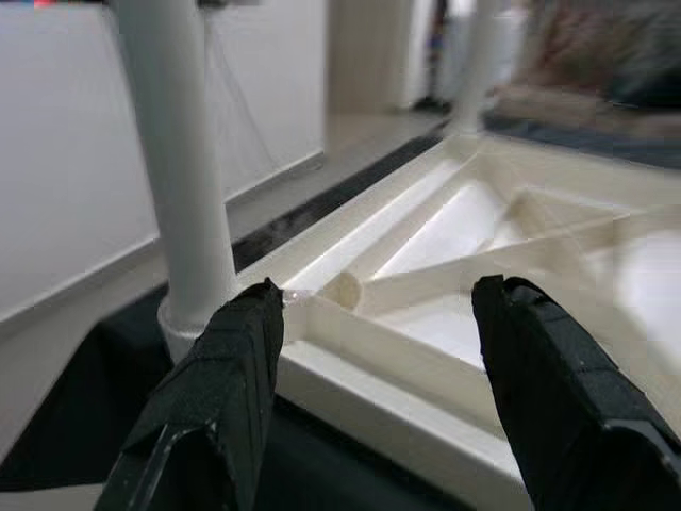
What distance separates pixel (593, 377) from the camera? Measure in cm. 6.3 centimetres.
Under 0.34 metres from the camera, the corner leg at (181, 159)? Yep.
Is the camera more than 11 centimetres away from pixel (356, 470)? Yep.
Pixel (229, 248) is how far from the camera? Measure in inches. 9.1 inches.
